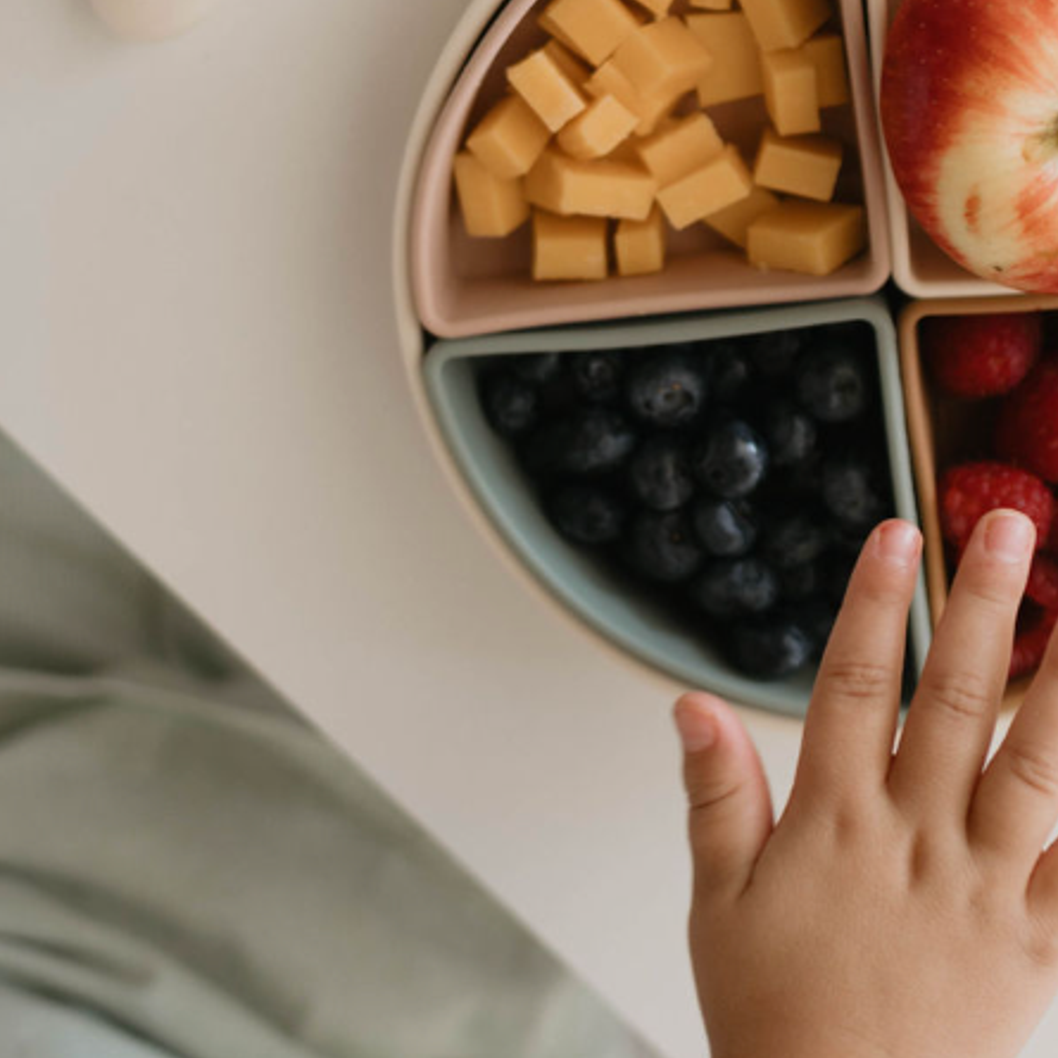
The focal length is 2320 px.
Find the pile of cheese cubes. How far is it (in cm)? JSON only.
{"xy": [657, 117], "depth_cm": 43.8}
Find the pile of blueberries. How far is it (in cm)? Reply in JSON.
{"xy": [709, 474], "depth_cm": 43.7}
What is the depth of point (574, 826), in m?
0.478
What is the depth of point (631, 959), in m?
0.481
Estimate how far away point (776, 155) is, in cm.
43.4
